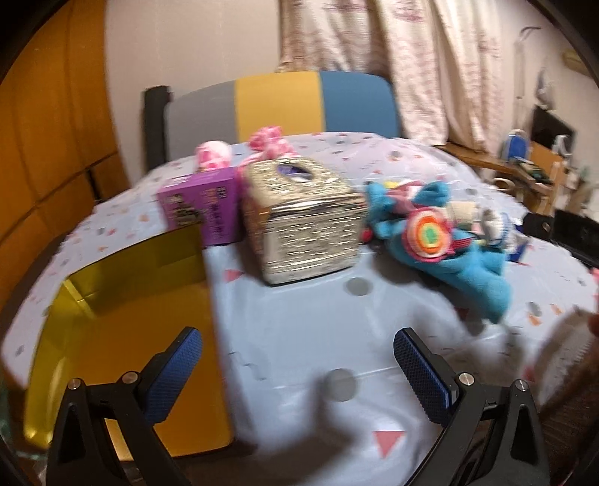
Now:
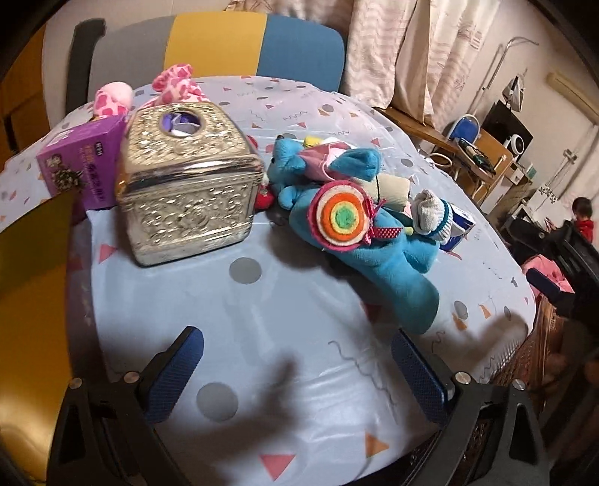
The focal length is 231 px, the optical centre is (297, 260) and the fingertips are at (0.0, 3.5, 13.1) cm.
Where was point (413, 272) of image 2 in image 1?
[489, 274]
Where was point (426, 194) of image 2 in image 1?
[488, 210]
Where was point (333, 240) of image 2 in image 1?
[424, 253]
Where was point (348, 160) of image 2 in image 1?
[424, 193]
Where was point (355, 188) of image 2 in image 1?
[435, 212]
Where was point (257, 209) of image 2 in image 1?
[362, 241]
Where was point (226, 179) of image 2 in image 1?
[342, 211]
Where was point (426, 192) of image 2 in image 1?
[488, 208]
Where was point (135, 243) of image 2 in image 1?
[270, 262]
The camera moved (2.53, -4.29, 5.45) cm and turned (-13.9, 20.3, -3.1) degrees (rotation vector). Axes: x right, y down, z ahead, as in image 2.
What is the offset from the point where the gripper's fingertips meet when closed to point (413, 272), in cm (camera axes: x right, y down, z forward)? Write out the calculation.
Match in image 1: (489, 274)
Lens distortion: too large to triangulate
Depth by eye: about 20.5 cm
Right of the camera: about 11.4 cm
Down from the camera: about 1.1 cm
From the fingertips = (right, down, depth) - fingertips = (11.4, 1.1, 20.5) - (0.0, 3.5, 13.1) = (11.4, -2.4, 7.4) cm
If I closed now, would that point be between the fingertips? no
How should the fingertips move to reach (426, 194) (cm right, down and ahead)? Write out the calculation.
Match in image 1: (488, 210)
Lens distortion: too large to triangulate
Depth by eye: about 22.5 cm
Right of the camera: about 14.7 cm
Down from the camera: about -7.5 cm
From the fingertips = (right, down, depth) - fingertips = (14.7, -7.5, 22.5) - (0.0, 3.5, 13.1) = (14.7, -11.0, 9.4) cm
If I closed now, would that point be between the fingertips? no
